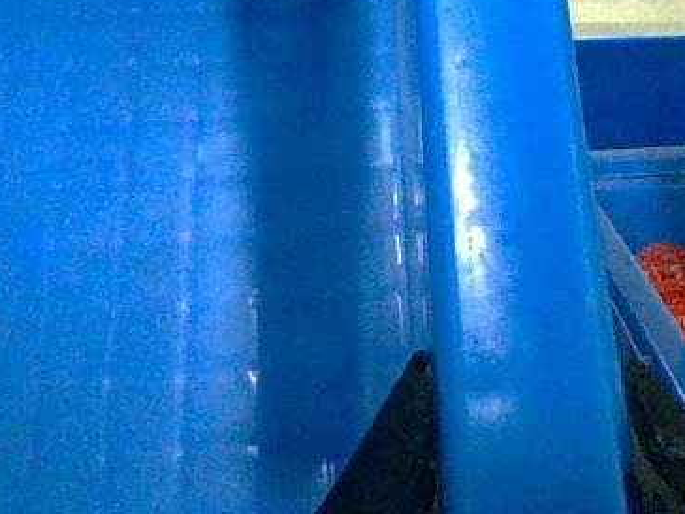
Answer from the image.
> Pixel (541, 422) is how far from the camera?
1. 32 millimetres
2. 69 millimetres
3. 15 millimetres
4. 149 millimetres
2
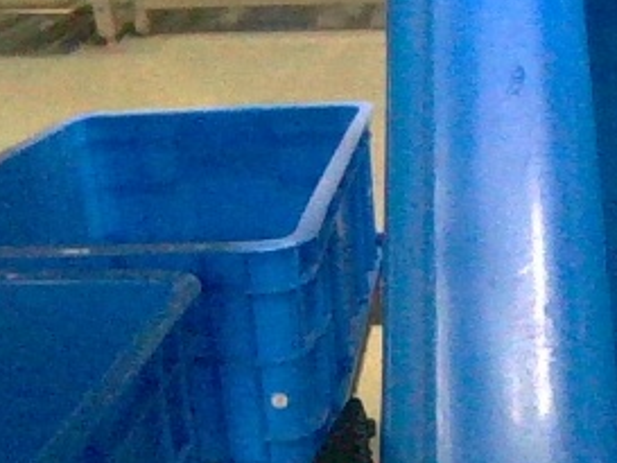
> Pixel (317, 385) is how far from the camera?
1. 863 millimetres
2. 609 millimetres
2
